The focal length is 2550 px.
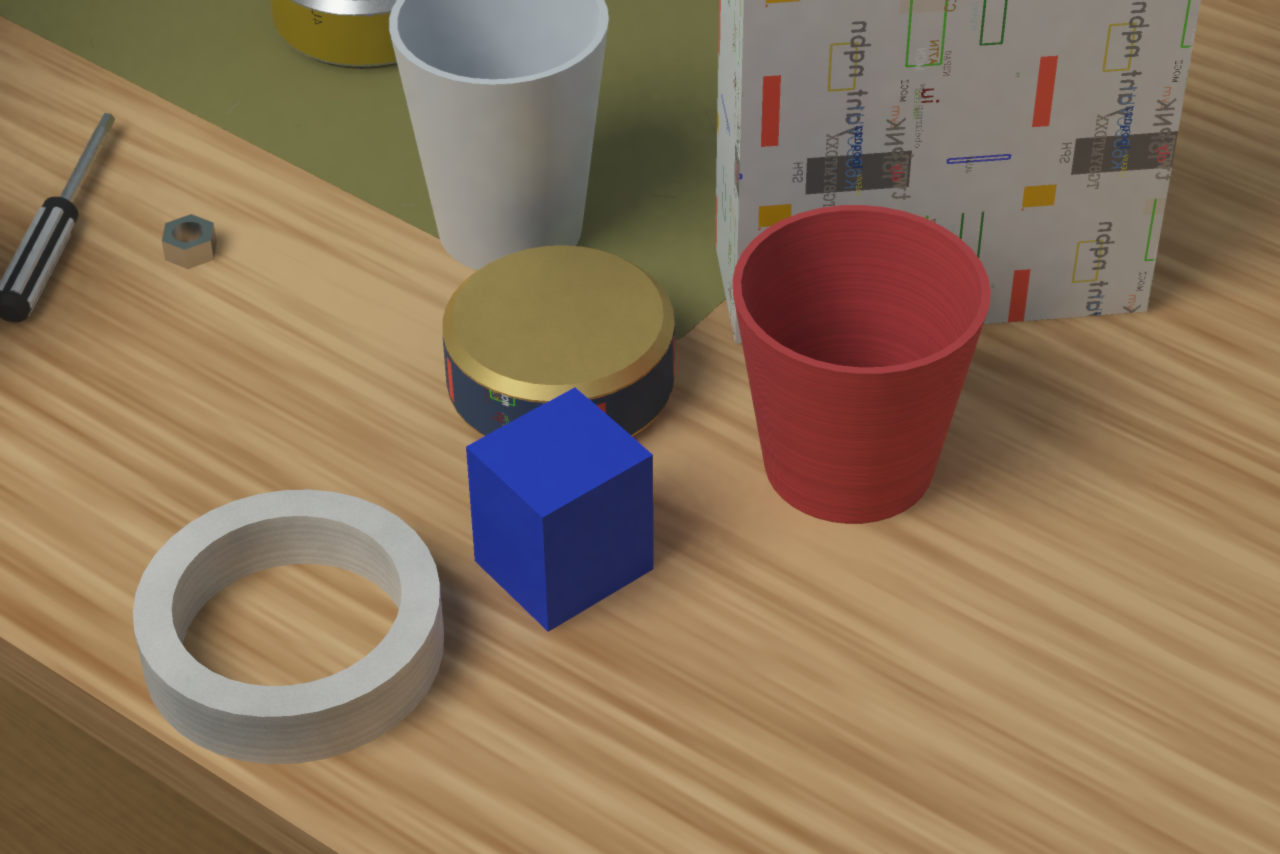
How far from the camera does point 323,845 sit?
805 mm

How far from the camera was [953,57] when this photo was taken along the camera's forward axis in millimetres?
885

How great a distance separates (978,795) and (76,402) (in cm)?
36.8

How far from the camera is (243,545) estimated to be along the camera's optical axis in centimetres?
87.4

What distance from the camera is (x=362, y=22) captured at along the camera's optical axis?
1.076 metres

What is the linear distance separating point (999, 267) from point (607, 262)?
14.7 cm

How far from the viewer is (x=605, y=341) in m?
0.917

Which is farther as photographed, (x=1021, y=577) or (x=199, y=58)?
(x=199, y=58)

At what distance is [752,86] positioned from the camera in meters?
0.884

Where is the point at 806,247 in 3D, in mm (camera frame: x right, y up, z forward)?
(59, 63, 897)

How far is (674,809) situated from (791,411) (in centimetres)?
14.3

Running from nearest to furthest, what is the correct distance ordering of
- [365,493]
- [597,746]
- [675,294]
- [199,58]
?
[597,746], [365,493], [675,294], [199,58]

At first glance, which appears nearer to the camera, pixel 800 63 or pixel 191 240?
pixel 800 63

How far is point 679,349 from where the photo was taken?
967mm

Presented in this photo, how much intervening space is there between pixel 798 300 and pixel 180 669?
254mm

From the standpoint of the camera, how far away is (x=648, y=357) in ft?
2.997

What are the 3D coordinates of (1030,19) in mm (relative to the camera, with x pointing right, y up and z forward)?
(134, 140, 877)
